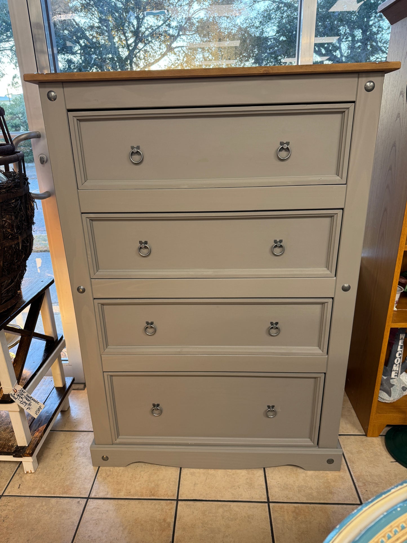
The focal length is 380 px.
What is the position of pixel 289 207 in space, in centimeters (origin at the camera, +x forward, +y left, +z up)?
(107, -25, 18)

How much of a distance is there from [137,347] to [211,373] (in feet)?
0.87

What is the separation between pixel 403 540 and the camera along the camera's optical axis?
486 mm

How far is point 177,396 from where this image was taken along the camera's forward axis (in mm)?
1323

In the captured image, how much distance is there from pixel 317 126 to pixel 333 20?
691mm

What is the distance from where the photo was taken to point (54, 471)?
1.41 meters

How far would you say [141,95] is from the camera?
0.99 meters

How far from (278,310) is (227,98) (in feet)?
2.10

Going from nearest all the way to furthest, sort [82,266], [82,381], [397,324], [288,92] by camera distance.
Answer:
[288,92]
[82,266]
[397,324]
[82,381]

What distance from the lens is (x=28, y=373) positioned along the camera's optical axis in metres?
1.44

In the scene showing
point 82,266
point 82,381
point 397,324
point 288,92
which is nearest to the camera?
point 288,92

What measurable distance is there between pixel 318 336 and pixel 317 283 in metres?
0.19

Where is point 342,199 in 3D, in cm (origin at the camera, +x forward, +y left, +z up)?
(106, -39, 20)

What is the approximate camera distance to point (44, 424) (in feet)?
4.82

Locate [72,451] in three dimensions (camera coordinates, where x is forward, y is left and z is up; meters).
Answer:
(1.50, 0.52, -0.72)

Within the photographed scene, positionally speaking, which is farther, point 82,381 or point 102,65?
point 82,381

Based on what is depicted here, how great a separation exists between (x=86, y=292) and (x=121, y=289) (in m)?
0.11

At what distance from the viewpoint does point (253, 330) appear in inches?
48.3

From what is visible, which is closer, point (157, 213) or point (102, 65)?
point (157, 213)

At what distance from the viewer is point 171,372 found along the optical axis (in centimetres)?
129

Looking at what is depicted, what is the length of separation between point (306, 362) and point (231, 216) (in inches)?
21.5

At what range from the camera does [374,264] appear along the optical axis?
4.85 feet

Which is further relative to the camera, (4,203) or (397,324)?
(397,324)
